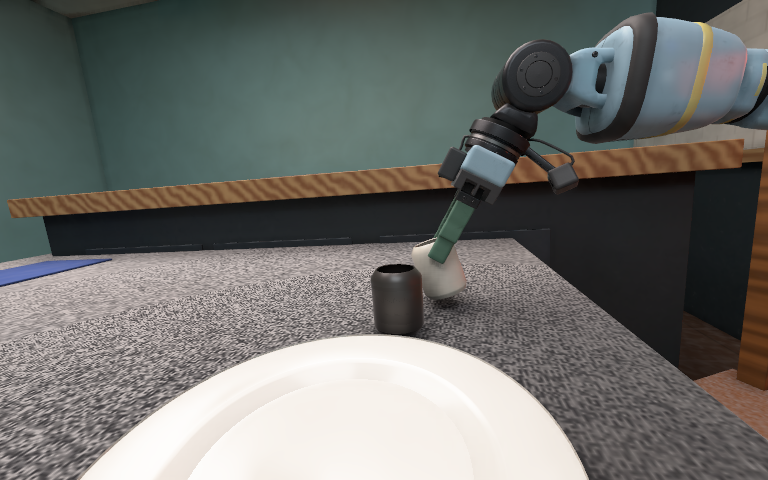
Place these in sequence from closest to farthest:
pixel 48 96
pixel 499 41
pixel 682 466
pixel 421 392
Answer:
1. pixel 682 466
2. pixel 421 392
3. pixel 499 41
4. pixel 48 96

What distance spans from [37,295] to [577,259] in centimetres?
116.9

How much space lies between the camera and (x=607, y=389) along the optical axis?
23.4 centimetres

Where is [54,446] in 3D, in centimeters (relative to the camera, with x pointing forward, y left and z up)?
(21.8, 22.4, -14.0)

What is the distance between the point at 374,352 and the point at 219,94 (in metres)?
3.542

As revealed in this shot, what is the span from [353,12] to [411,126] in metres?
1.074

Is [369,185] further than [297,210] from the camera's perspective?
No

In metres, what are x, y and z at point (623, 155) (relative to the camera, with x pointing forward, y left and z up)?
(0.713, -0.532, 0.188)

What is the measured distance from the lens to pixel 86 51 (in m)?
3.240

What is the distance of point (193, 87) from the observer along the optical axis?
3.114 metres

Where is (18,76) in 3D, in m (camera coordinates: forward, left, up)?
(2.781, 3.163, 1.415)

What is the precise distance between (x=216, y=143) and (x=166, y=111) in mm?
612

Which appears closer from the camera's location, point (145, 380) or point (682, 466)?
point (682, 466)

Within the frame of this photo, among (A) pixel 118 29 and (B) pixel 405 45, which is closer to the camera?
(B) pixel 405 45

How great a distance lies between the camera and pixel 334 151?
299.0cm

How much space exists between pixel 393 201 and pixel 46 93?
3992 millimetres

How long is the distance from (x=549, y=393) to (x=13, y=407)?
429 millimetres

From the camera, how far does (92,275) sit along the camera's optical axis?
0.752 m

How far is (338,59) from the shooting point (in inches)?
111.75

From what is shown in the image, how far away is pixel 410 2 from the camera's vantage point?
266.1 centimetres

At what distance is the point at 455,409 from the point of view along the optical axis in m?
0.212

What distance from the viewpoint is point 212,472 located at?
18.2 centimetres

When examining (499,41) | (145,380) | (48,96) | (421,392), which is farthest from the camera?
(48,96)
